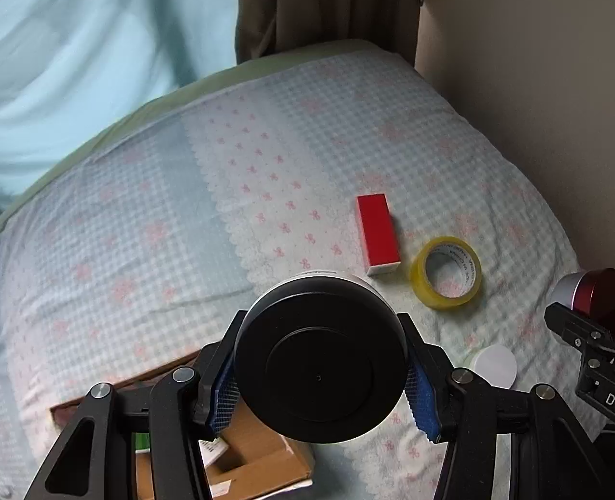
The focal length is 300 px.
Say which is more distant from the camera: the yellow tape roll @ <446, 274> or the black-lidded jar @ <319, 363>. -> the yellow tape roll
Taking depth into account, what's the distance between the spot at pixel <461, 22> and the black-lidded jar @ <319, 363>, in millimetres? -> about 804 mm
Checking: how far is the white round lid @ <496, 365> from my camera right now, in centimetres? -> about 30.0 cm
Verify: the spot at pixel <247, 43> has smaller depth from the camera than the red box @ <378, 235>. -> no
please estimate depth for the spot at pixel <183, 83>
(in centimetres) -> about 75.8 cm
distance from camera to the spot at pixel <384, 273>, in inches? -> about 15.7 in
